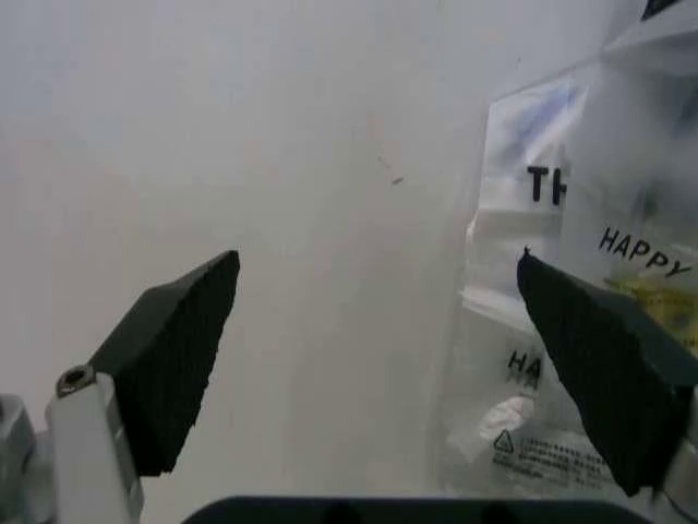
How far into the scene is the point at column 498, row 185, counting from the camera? approx. 330 millimetres
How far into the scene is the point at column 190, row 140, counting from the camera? approx. 368 millimetres
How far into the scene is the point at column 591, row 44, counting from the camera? approx. 342 millimetres
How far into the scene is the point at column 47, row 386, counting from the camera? approx. 419 millimetres
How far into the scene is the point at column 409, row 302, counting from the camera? approx. 389 millimetres
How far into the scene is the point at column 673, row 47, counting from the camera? approx. 306 millimetres
